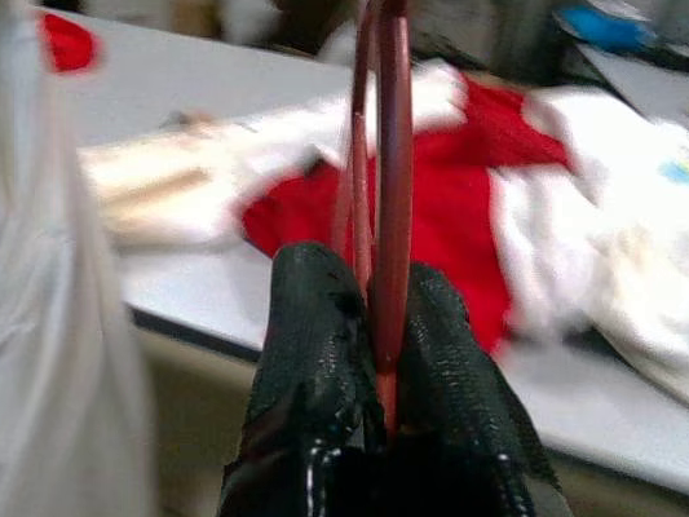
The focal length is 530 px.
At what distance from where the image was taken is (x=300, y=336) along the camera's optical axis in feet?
0.212

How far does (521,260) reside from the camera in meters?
0.343

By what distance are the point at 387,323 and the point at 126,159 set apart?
0.431 meters

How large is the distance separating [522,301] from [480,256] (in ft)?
0.130

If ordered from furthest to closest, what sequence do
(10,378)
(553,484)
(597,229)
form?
(597,229), (10,378), (553,484)

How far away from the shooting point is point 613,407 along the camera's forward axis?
30.9 centimetres

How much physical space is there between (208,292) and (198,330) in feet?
0.108

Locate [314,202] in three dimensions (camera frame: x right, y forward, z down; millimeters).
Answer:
(-21, 363, -39)

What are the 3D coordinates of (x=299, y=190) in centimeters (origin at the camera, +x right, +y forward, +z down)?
(-3.4, 37.9, -5.0)

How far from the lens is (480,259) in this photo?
0.351m

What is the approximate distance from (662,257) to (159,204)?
0.358 m

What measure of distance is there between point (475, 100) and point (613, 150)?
248mm

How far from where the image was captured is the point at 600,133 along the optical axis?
452 mm

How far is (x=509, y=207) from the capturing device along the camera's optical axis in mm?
380

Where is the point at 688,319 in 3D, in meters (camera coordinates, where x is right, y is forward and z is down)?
(0.223, 0.345, 0.040)

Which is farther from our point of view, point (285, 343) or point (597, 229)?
point (597, 229)

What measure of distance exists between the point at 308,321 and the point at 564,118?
1.561 ft

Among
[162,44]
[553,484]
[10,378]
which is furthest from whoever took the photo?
[162,44]

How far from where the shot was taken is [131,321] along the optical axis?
33.9cm

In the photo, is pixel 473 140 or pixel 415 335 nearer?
pixel 415 335

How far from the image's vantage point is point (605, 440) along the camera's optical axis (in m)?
0.294

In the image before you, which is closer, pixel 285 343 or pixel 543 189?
pixel 285 343

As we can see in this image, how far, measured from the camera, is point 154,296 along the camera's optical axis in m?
0.337
